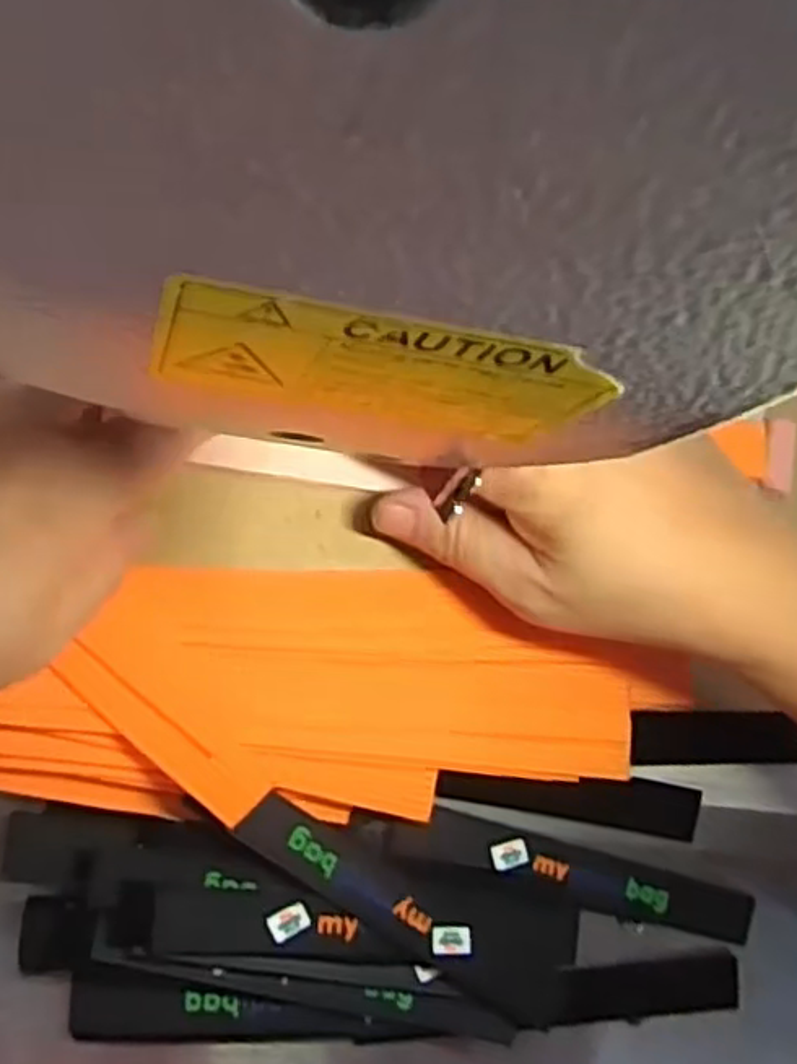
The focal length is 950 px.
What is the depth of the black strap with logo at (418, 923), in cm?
29.8
